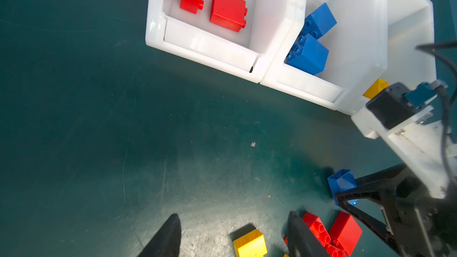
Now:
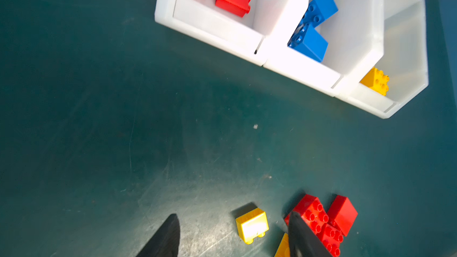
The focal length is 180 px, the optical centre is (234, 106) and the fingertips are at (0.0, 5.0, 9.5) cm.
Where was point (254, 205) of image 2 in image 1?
[253, 226]
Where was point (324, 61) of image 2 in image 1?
[325, 74]
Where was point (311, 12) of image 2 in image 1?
[308, 28]
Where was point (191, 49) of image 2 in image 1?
[185, 69]
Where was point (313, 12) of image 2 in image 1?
[309, 28]
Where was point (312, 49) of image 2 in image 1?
[311, 59]
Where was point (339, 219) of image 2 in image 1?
[342, 238]
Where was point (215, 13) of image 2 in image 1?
[207, 34]
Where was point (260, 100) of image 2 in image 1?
[258, 117]
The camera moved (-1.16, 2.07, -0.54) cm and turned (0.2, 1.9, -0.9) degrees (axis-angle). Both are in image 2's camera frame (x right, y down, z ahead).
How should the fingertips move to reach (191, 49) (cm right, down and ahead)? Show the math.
Match in image 1: (185, 69)
Lens distortion: small, but non-square pixels can throw off triangulation
Estimated depth ~ 20.3 cm
Right of the camera ~ -4.9 cm
Down from the camera ~ -6.0 cm
Offset = (right, down, depth) - fingertips = (-4.9, -6.0, 20.3) - (0.0, 5.0, 9.5) = (-4.9, -11.0, 10.8) cm
Would the fingertips close on that exact spot? no
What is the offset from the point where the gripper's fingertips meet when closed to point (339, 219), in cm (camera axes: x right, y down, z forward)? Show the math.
Match in image 1: (342, 238)
Lens distortion: small
Without the rotation = (342, 238) rotated by (-0.2, -1.9, 0.9) degrees = (332, 238)
Shift in y = 238 - 219 = 19 px
Pixels from centre = 238 - 106 = 132 px
Depth = (focal length * move down - pixels from centre * move ahead) / shift = (180 * 2.07 - 132 * (-0.54)) / 19 = (372.6 - (-71.28)) / 19 = 443.88 / 19 = 23.4 cm
Right of the camera ~ 13.7 cm
Down from the camera ~ 13.7 cm
Offset = (right, down, depth) - fingertips = (13.7, 13.7, 23.4) - (0.0, 5.0, 9.5) = (13.7, 8.7, 13.9) cm
Would the fingertips close on that exact spot? no
